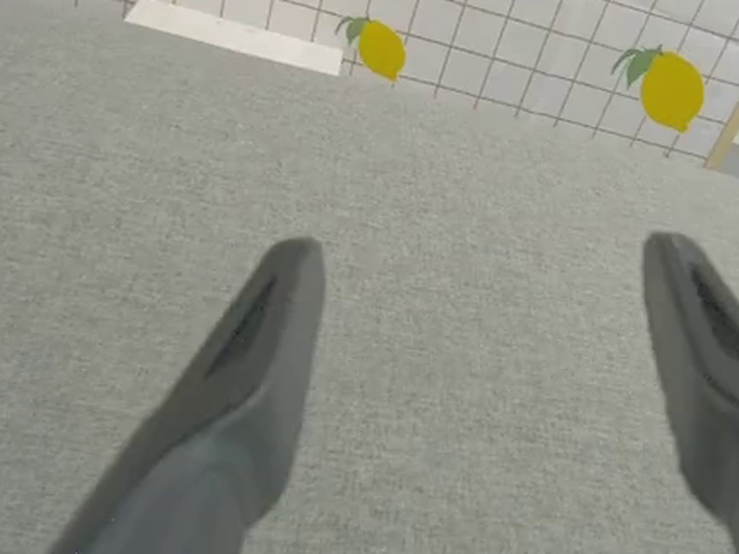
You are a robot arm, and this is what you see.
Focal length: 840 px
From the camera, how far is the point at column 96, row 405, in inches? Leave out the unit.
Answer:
8.9
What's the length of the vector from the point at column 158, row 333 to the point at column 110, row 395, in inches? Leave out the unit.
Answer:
1.0
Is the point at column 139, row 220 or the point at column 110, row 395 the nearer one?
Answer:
point at column 110, row 395
